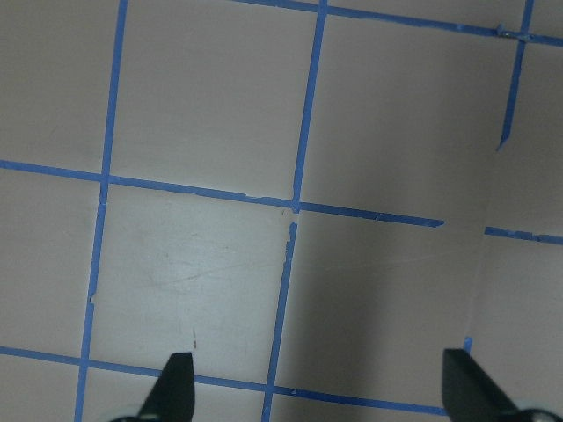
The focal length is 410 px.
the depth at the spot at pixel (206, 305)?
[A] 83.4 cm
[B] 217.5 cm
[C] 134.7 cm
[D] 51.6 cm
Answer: D
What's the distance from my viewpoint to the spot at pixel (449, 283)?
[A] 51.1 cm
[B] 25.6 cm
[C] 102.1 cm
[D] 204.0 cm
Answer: A
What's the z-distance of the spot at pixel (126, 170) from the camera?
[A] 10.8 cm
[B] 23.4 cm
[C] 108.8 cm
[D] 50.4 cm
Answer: D
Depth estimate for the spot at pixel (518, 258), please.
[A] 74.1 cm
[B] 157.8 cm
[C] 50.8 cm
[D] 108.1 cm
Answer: C
